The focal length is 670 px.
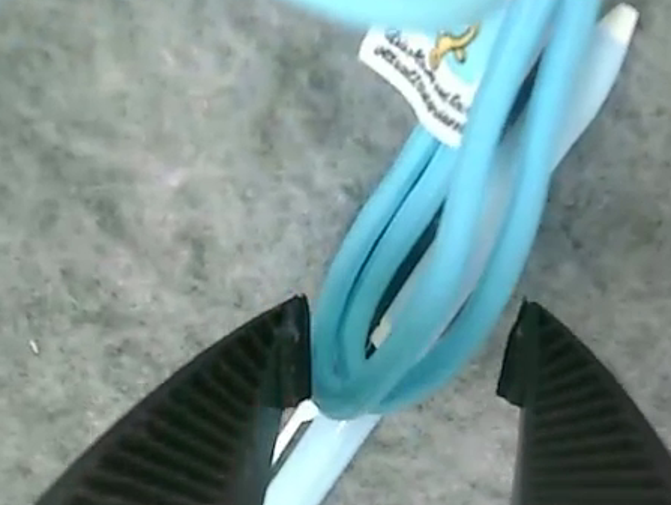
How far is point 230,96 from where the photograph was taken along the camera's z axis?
122 mm

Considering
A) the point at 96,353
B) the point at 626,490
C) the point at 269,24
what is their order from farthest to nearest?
the point at 96,353 → the point at 269,24 → the point at 626,490

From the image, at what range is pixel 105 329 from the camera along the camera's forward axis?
13.9 centimetres

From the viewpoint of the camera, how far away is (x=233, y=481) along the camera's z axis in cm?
9.0

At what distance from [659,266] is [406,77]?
0.062m

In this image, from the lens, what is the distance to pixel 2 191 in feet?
0.426

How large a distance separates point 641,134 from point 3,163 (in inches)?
4.64

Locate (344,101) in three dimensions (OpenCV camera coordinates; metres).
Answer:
(0.002, -0.027, 0.121)

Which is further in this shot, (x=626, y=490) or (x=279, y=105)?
(x=279, y=105)

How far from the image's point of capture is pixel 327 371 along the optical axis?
12.7 cm

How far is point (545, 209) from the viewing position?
127mm

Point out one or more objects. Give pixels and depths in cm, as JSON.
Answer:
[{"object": "pale blue pen", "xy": [318, 463], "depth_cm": 14.0}, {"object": "white tag", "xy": [427, 65], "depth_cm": 11.7}]

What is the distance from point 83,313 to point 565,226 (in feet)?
0.314

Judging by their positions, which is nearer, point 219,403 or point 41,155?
point 219,403

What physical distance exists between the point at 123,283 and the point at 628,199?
9.8 cm

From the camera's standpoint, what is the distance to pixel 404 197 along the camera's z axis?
12.3 cm

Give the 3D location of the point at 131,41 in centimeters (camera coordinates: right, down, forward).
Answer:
(-3.6, -3.7, 12.0)

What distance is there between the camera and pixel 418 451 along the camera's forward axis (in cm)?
14.5
